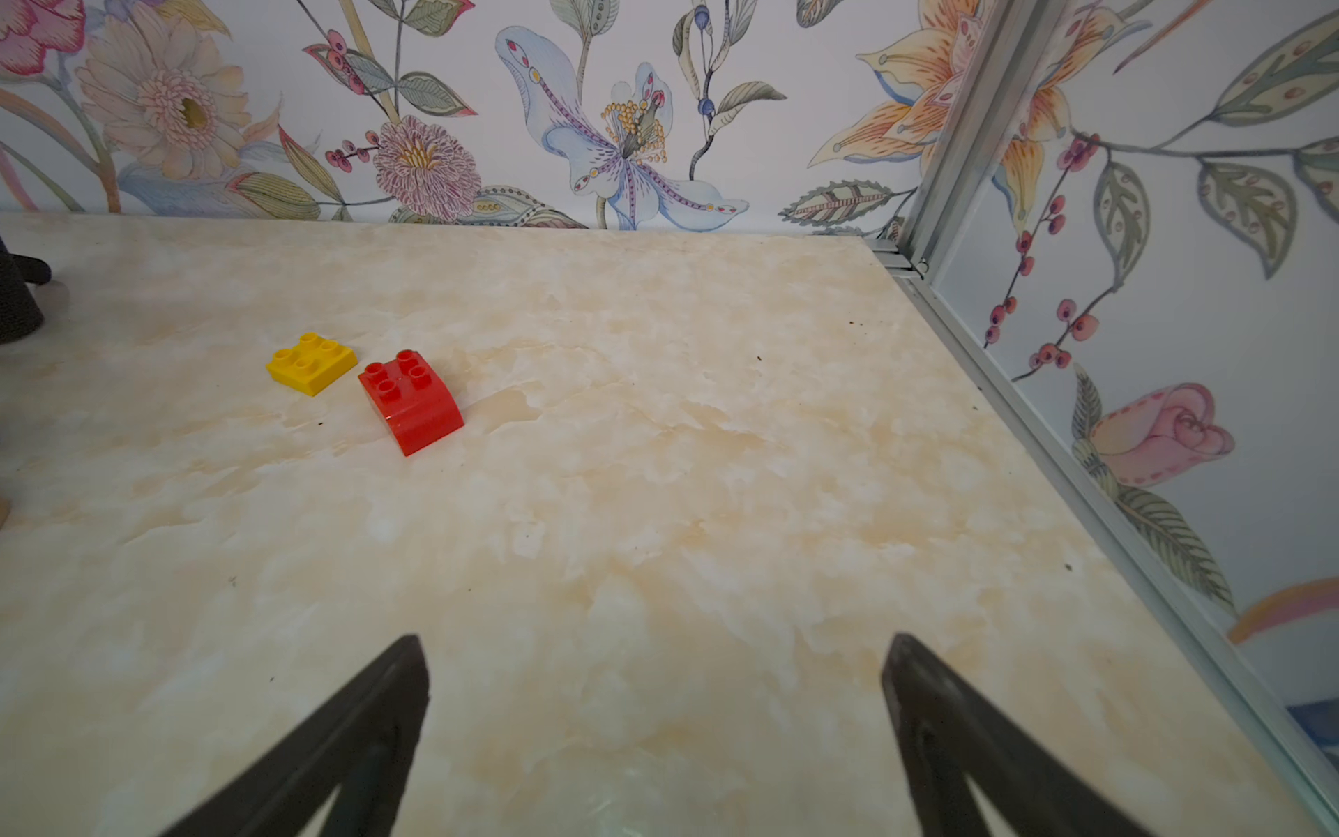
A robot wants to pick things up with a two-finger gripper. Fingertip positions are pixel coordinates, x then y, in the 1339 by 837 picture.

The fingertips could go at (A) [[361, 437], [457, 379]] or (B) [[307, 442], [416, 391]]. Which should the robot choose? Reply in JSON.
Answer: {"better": "A", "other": "finger_hits_object"}

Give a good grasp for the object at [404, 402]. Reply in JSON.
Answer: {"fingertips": [[360, 432], [461, 384]]}

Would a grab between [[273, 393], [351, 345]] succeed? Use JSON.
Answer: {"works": true}

